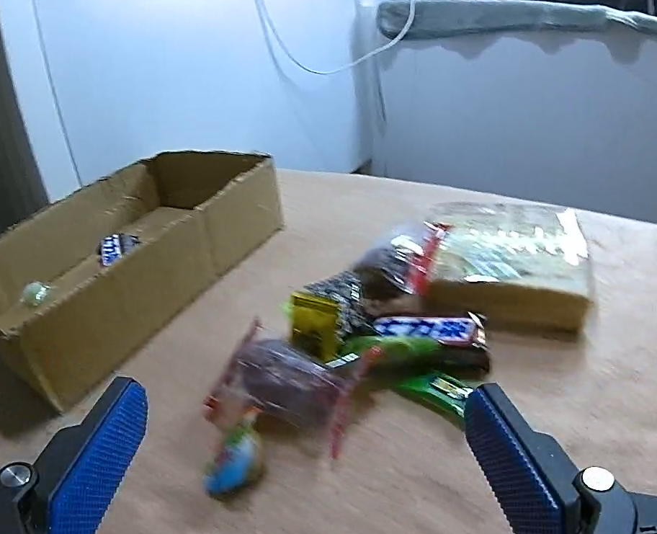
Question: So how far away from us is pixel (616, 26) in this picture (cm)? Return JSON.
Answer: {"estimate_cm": 53.6}

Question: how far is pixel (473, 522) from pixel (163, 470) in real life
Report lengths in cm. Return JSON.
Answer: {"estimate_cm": 13.9}

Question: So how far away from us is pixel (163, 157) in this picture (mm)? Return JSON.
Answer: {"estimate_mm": 424}

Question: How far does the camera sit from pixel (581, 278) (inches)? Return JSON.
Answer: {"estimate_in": 8.9}

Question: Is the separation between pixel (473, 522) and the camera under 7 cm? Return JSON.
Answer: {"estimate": false}

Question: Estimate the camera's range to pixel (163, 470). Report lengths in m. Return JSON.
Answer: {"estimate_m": 0.183}

